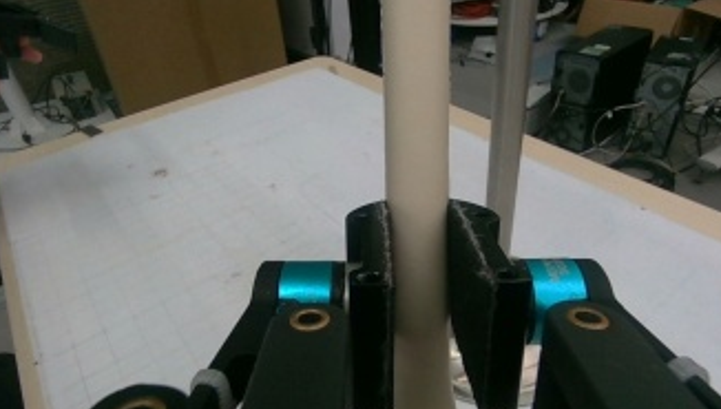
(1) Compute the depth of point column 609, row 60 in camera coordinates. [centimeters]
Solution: ~159cm
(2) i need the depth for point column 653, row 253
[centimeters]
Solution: ~39cm
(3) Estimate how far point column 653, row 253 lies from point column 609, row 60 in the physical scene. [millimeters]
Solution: ~1425mm
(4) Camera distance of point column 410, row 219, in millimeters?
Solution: ~103mm
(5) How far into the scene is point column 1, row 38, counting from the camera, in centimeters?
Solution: ~47cm
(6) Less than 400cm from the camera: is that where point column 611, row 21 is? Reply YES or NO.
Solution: YES
